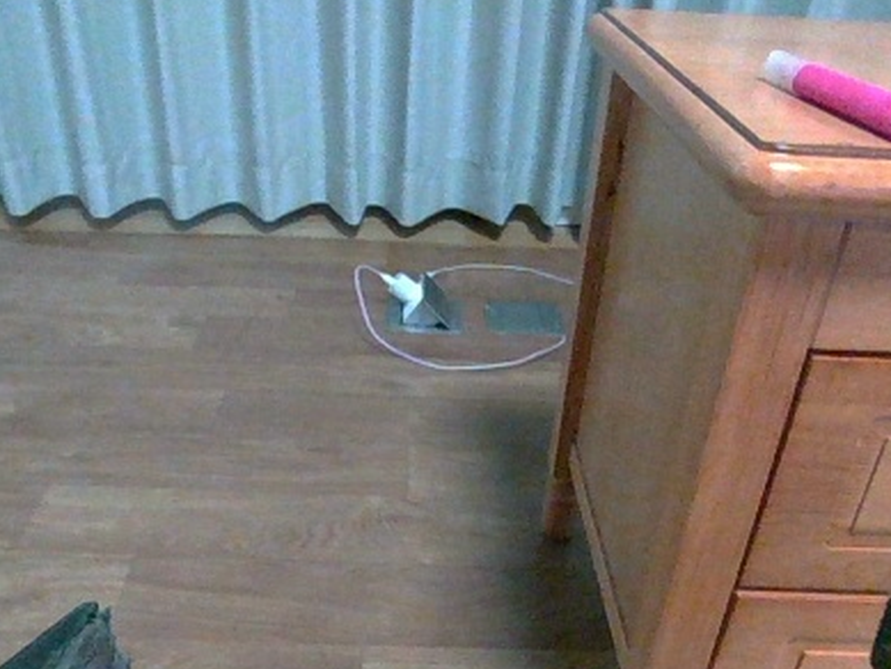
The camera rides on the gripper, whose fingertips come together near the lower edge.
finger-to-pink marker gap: 0.386 m
